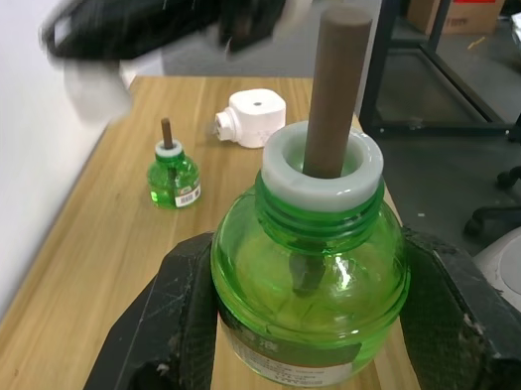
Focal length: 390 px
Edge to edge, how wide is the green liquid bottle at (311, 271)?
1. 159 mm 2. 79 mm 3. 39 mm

3. 39 mm

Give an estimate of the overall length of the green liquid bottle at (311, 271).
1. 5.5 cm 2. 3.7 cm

1. 5.5 cm

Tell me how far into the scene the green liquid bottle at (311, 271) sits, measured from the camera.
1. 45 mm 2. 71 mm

2. 71 mm

